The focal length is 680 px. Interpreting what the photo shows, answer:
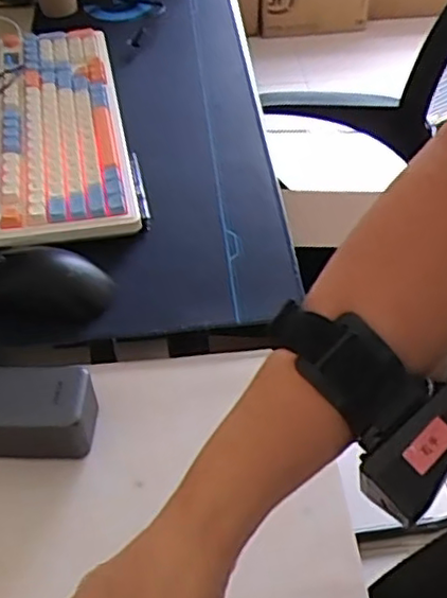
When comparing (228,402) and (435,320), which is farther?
(228,402)

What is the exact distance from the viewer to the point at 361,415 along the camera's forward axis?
297mm

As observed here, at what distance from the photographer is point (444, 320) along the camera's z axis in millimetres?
302

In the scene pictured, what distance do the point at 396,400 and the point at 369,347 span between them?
0.091 ft

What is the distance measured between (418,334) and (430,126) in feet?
2.735

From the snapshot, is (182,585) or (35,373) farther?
(35,373)

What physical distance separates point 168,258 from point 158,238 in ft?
0.104

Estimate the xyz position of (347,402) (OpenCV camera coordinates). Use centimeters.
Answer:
(5.4, 4.5, 29.5)

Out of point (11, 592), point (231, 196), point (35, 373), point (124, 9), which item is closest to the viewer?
point (11, 592)

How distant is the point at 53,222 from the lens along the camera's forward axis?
644 mm

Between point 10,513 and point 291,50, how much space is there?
7.843ft

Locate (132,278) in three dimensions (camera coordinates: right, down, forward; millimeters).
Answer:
(-85, -19, 636)

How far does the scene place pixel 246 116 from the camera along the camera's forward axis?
82.1cm

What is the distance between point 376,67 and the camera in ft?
7.613

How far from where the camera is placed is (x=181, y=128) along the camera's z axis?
0.784 m

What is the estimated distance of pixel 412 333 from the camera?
298 millimetres

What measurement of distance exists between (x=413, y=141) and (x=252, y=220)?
57.3 cm

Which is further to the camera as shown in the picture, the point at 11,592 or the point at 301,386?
the point at 11,592

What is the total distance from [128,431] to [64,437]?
6.1 centimetres

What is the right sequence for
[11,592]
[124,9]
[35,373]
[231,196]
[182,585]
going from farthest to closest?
[124,9] > [231,196] > [35,373] > [11,592] > [182,585]

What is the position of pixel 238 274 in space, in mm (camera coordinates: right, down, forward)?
(14, -23, 625)

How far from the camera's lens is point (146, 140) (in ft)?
2.538

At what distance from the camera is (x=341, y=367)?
0.957 ft
